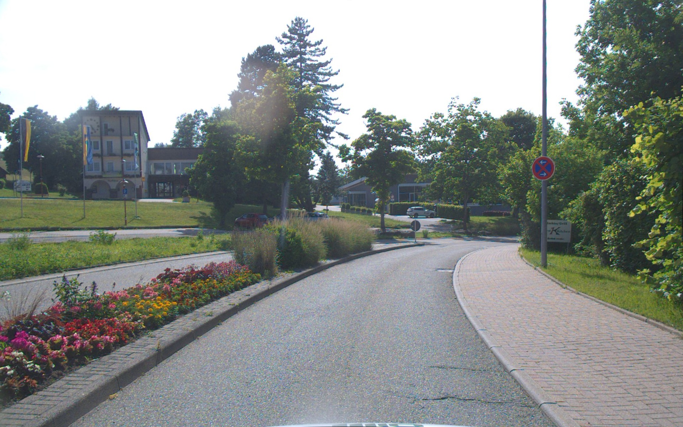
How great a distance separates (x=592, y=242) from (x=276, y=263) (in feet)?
27.1

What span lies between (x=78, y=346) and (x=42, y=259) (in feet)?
36.3

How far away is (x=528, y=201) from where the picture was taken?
22520mm

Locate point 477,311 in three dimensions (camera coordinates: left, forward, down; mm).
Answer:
(-2069, 9109, 1541)

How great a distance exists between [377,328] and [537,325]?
2.18 m

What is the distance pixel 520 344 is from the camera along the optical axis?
21.9ft

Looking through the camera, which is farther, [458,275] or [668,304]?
[458,275]

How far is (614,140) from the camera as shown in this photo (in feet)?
44.0

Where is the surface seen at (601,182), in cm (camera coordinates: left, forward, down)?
(-595, 1343, -62)

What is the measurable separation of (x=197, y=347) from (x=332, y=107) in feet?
221

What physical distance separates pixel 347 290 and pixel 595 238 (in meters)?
7.52

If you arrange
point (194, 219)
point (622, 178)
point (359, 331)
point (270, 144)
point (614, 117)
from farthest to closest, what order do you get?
point (194, 219) > point (270, 144) > point (614, 117) > point (622, 178) > point (359, 331)

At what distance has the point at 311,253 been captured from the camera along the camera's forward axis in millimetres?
15585

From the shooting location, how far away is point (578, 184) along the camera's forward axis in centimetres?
2227

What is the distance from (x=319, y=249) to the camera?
1628 cm

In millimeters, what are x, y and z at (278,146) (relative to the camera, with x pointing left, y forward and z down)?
(3486, 29192, -3057)

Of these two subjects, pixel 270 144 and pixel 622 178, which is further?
pixel 270 144

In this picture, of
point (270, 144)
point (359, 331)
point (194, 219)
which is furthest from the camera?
point (194, 219)

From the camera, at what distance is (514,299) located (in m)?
10.1

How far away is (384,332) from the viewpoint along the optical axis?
752cm

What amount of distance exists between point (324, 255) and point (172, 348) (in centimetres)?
1258

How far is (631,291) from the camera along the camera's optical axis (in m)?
9.40

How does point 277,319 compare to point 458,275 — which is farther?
point 458,275
